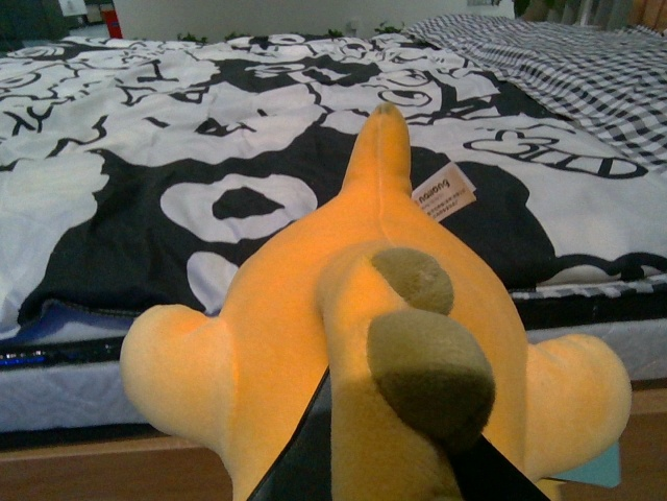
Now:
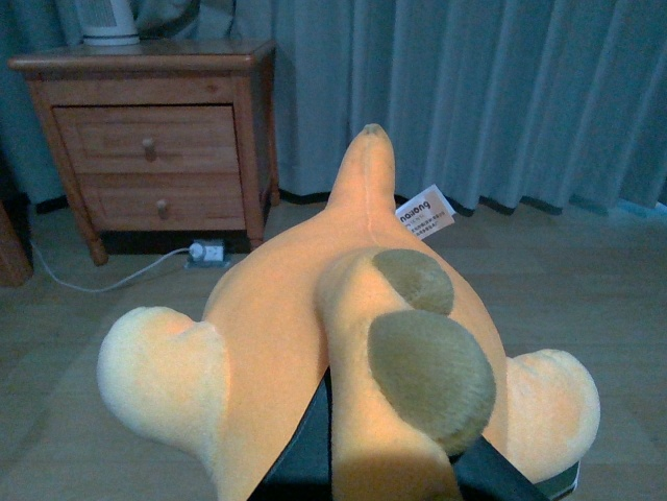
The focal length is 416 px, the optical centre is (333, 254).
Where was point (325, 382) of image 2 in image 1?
on the gripper
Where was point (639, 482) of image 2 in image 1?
out of view
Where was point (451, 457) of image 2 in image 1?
on the gripper
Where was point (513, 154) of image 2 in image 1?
hidden
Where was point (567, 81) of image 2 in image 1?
hidden
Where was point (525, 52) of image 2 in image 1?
hidden
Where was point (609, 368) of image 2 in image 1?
hidden
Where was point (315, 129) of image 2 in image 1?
hidden
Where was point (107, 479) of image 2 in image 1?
out of view
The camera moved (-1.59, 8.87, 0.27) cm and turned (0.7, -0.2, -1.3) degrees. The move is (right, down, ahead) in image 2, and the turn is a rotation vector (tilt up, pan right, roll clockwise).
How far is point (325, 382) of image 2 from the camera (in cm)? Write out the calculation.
Same point in image 1: it moves with the camera, so can't triangulate
Estimated depth ≈ 10.6 cm
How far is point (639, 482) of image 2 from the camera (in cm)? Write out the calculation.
Same point in image 1: out of view, so can't triangulate
Estimated depth ≈ 60.2 cm
